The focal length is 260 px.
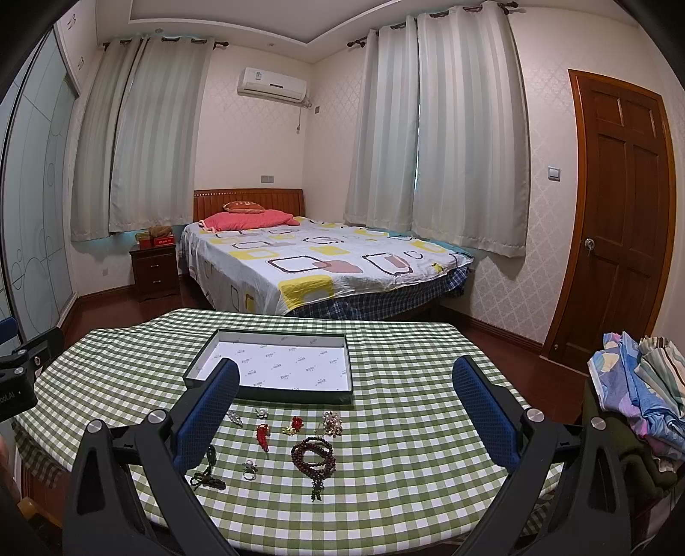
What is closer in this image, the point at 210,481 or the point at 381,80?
the point at 210,481

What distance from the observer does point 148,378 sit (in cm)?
42.8

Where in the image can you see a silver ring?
(249,469)

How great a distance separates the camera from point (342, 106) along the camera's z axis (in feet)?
8.010

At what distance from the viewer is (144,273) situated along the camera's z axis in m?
1.838

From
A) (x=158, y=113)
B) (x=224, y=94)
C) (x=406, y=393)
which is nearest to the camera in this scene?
(x=406, y=393)

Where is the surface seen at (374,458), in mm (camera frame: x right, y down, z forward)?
(43, 259, 334)

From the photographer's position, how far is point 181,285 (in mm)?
2307

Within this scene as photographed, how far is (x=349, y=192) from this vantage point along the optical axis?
2.468 metres

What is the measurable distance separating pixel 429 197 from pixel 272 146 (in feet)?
6.642

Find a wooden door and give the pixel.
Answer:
[621, 214]

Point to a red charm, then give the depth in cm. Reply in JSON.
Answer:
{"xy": [262, 435], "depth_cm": 35.0}

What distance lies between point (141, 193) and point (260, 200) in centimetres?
138.3

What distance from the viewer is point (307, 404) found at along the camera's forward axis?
44.4 cm

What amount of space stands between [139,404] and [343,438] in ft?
1.295

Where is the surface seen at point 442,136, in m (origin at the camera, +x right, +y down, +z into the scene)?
(0.727, -1.140, 1.659)

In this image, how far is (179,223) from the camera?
2.175 meters

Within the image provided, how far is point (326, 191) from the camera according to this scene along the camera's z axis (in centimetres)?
286.0

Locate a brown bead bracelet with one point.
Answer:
[314,456]

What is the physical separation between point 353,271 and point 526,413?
3.425 ft
